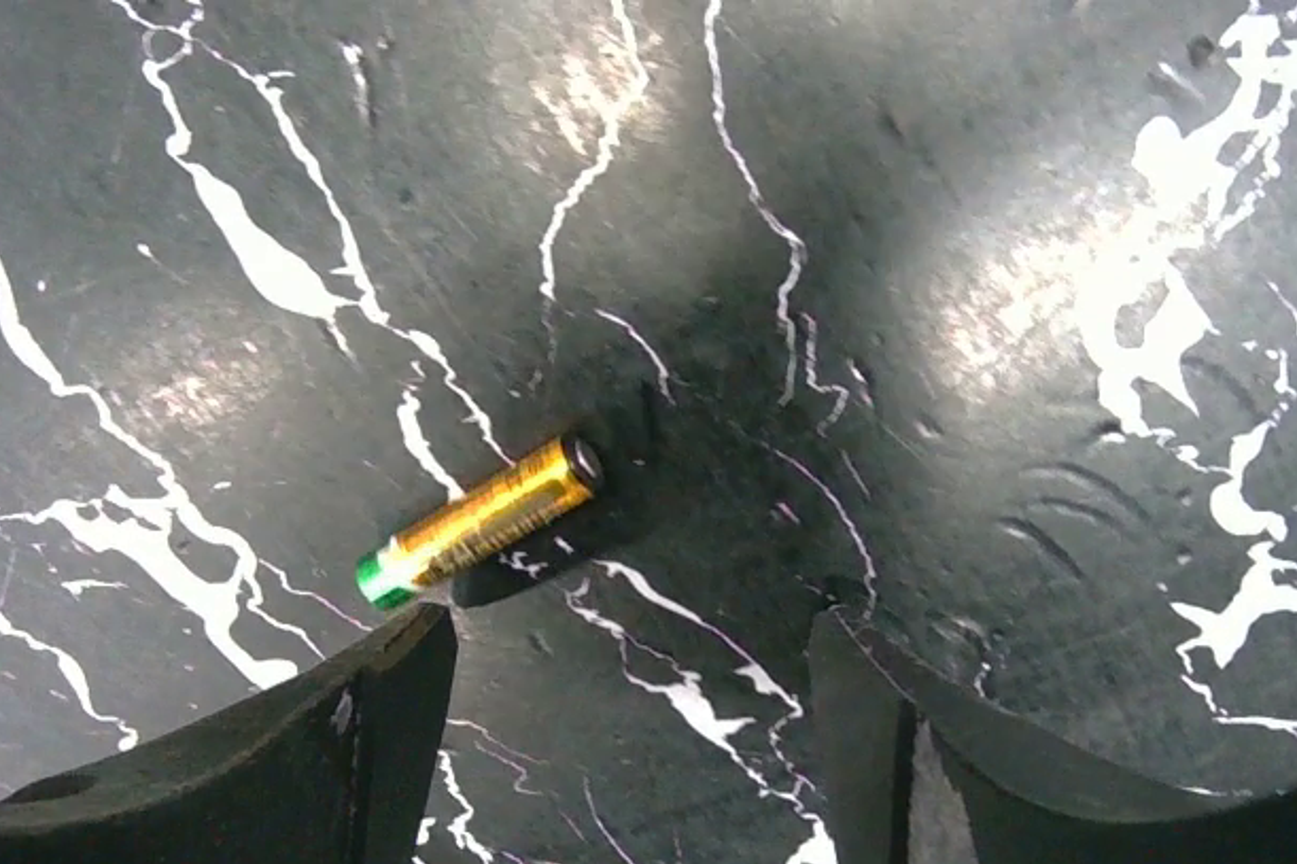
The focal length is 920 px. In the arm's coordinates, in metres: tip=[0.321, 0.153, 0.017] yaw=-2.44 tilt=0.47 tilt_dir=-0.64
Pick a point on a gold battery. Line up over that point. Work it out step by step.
Gold battery: at (525, 497)
Spot straight below the gripper: (631, 610)
Error right in the picture ≈ -0.014 m
Error up in the picture ≈ 0.024 m
Picture right, in the arm's axes = (cos(yaw), sin(yaw)) = (cos(-2.44), sin(-2.44)) = (-0.764, -0.645)
Picture up, in the arm's axes = (-sin(yaw), cos(yaw)) = (0.645, -0.764)
Move = error right × picture right + error up × picture up = -0.014 × (-0.764, -0.645) + 0.024 × (0.645, -0.764) = (0.026, -0.009) m
Target = tip + move = (0.321, 0.153) + (0.026, -0.009) = (0.347, 0.144) m
Length of the move = √(0.026² + (-0.009)²) = 0.028 m
Already lined up (within 0.02 m)? 0.028 ≥ 0.02, so no
